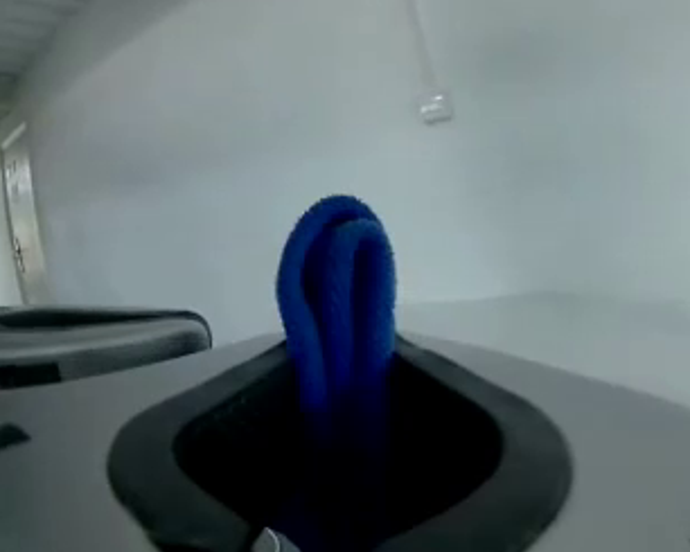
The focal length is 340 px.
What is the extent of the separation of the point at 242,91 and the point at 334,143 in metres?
0.419

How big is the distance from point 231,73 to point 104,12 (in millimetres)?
1113

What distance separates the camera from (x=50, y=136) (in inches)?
69.84

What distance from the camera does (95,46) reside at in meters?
1.313

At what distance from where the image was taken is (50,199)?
198.0 cm

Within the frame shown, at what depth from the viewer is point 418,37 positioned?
75.3cm

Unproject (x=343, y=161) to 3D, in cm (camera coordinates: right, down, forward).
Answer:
(-0.3, -34.1, 97.8)

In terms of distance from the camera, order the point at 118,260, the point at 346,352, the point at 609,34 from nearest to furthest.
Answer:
the point at 346,352
the point at 609,34
the point at 118,260

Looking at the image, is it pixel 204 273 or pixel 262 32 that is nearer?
pixel 262 32

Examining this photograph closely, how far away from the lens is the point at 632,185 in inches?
27.16

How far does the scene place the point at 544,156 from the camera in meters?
0.753

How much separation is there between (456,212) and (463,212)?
0.061 feet

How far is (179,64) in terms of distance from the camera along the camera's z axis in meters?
1.112

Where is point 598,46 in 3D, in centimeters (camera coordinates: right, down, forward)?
(64.7, -51.6, 58.8)

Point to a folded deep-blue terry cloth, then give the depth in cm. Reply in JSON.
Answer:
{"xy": [334, 262], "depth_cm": 9.4}

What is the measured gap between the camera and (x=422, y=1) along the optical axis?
70.5cm

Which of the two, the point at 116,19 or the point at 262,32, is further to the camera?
the point at 116,19

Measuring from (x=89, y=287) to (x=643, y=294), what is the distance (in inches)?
106.88
